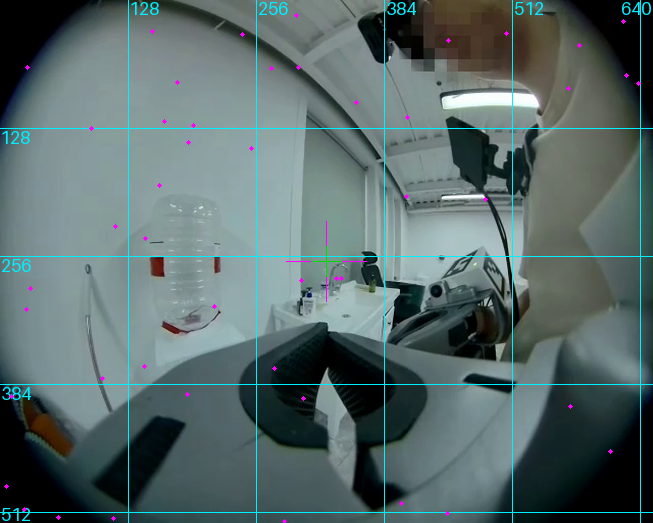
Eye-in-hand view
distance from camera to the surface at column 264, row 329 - 0.85 meters
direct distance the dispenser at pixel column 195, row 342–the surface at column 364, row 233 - 2.37 meters
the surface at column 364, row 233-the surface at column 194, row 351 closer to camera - The surface at column 194, row 351
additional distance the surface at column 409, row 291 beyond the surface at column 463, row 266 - 2.21 meters
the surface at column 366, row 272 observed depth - 1.87 meters
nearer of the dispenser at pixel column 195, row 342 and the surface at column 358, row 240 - The dispenser at pixel column 195, row 342
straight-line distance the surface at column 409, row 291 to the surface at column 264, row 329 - 2.34 meters
